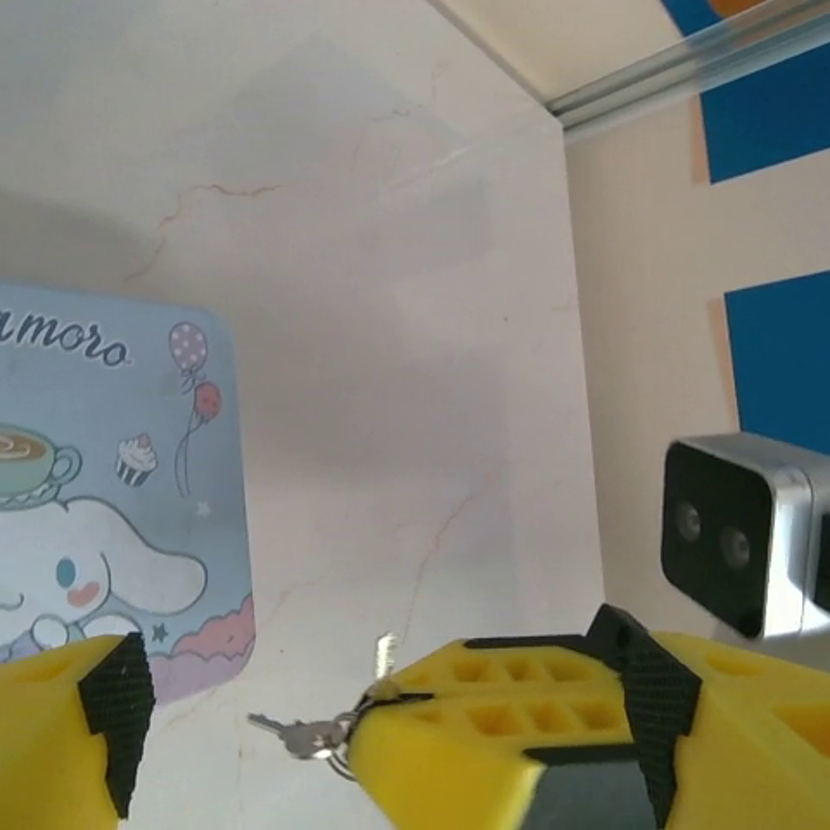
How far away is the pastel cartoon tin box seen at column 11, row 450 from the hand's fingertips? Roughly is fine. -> 14 cm.
